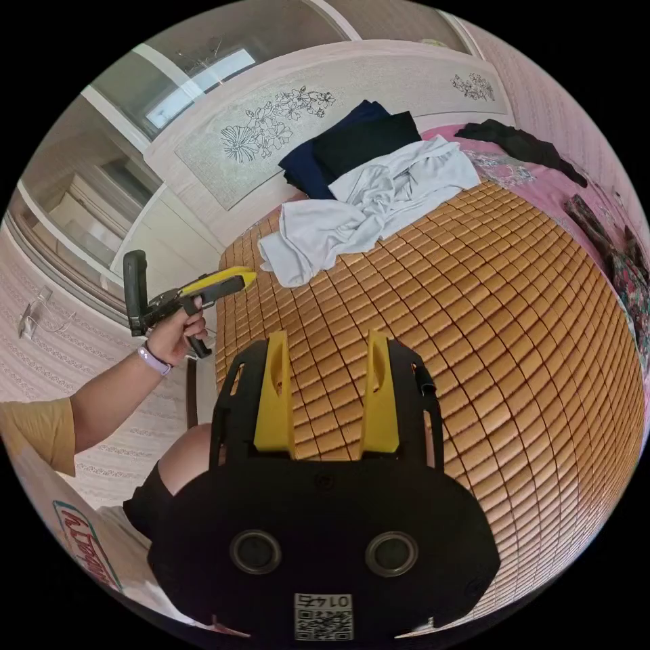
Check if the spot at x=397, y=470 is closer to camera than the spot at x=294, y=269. yes
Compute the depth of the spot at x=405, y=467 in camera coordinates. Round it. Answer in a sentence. The spot at x=405, y=467 sits 5 cm from the camera.
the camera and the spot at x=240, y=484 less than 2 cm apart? no
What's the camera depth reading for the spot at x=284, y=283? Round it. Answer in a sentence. From the lens, the spot at x=284, y=283 is about 47 cm away.
